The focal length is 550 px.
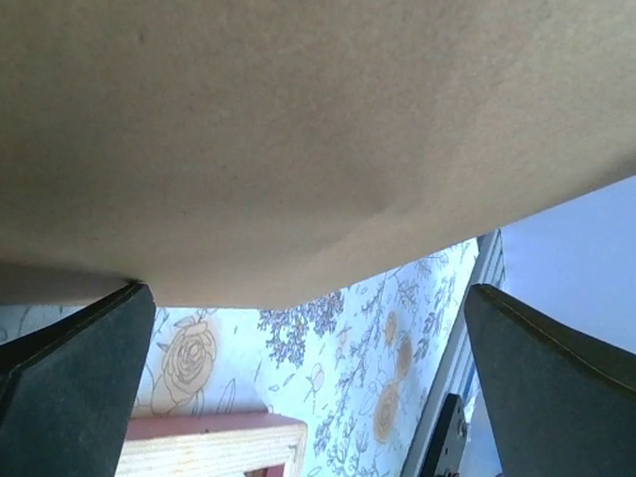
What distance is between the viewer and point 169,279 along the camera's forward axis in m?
0.146

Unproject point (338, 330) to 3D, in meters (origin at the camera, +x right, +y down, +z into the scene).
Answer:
(0.011, 0.048, 0.290)

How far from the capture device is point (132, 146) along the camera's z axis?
3.27 inches

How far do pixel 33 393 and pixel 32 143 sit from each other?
0.040 m

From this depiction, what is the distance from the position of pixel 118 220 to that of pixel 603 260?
0.598 meters

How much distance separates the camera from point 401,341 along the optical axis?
0.373 metres

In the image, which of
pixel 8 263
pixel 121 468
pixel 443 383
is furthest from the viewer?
pixel 443 383

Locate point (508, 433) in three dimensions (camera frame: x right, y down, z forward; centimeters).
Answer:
(4.1, 4.2, 11.8)

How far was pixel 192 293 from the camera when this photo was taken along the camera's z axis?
0.163m

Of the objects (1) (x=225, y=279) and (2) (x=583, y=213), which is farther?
(2) (x=583, y=213)

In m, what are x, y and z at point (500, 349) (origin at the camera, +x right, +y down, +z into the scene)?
(0.040, 0.024, 0.122)

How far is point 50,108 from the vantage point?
0.071 metres

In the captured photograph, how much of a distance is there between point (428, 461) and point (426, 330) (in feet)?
0.354

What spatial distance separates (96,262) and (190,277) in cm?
3.4

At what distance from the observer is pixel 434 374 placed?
17.50 inches

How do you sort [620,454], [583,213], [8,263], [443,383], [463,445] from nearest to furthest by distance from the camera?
[620,454]
[8,263]
[443,383]
[463,445]
[583,213]

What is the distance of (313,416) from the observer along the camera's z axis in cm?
27.4

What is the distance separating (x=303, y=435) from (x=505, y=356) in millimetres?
145

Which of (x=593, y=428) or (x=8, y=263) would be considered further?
(x=8, y=263)

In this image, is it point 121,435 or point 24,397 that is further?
point 121,435

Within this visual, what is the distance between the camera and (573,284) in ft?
2.065

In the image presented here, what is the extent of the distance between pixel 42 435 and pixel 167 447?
0.089 metres

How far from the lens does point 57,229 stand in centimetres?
10.0
